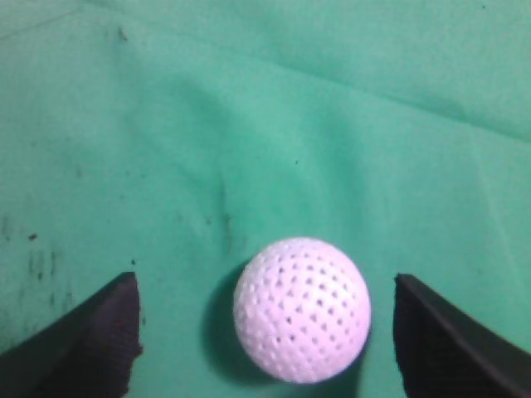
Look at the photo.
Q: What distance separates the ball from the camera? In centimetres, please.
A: 10.6 cm
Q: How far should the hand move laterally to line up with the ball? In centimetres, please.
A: right 1.0 cm
